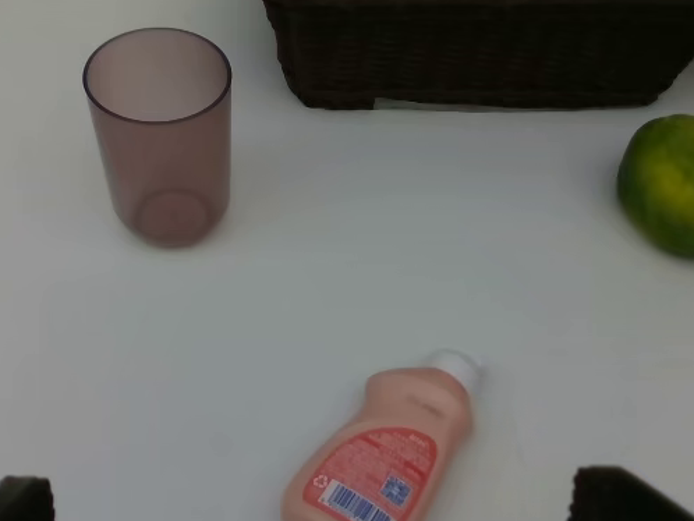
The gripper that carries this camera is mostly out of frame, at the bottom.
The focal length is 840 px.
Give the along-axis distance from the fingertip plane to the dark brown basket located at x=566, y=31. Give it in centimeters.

39.0 centimeters

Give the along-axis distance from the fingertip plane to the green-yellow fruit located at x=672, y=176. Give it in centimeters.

33.5 centimeters

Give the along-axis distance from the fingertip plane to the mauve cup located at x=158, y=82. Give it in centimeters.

34.4 centimeters

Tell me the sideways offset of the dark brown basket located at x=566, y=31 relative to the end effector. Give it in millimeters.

154 millimeters to the right

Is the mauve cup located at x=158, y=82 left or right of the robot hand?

Left

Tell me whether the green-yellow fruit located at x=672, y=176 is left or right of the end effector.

Right

